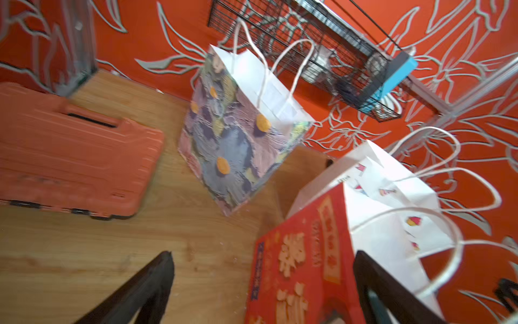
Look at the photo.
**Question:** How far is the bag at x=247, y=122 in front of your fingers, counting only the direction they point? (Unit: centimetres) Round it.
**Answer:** 22 cm.

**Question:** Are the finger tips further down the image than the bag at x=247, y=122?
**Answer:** Yes.

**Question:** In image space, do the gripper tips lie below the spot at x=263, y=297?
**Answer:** No.

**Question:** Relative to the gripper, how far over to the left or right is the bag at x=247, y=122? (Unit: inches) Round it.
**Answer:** 1 in to the left.

